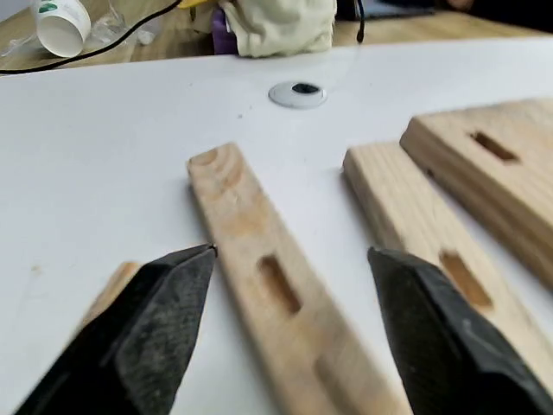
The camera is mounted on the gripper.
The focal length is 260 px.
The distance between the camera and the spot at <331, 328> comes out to 4 inches.
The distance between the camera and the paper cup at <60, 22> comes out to 13 inches.
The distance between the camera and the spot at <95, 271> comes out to 5 inches.
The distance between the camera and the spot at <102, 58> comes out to 14 inches.
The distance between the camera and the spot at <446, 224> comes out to 6 inches.
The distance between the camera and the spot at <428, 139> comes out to 7 inches.
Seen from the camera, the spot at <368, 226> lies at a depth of 6 inches.
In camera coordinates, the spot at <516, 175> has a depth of 6 inches.
